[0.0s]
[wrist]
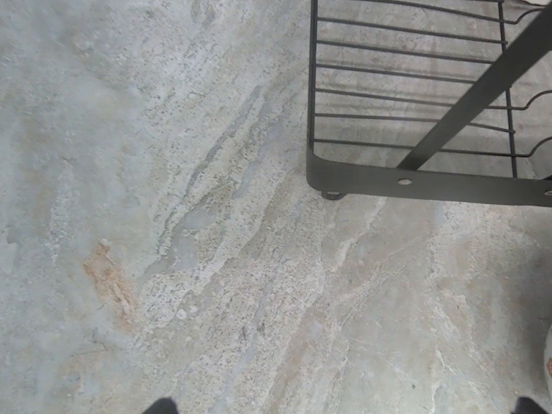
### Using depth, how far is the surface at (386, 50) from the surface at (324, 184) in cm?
The estimated distance from the surface at (324, 184) to the surface at (386, 50) is 13.1 cm.

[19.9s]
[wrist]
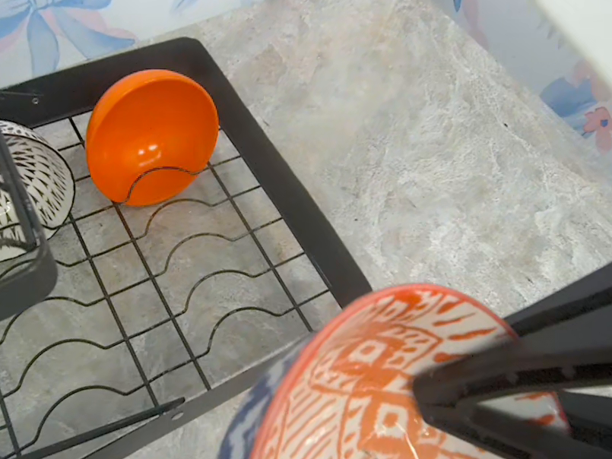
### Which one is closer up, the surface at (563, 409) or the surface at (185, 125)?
The nearer to the camera, of the surface at (563, 409) and the surface at (185, 125), is the surface at (563, 409).

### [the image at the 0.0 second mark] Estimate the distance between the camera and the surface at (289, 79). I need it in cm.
Along the camera's viewing axis, the surface at (289, 79) is 26.4 cm out.

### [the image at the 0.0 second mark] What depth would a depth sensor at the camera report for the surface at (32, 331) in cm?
Judging by eye, the surface at (32, 331) is 23.6 cm from the camera.

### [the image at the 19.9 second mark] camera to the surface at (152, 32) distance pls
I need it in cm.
The depth of the surface at (152, 32) is 54.7 cm.

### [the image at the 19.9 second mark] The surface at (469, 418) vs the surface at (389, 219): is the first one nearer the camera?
yes

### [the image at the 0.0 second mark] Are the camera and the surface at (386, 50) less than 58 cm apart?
yes

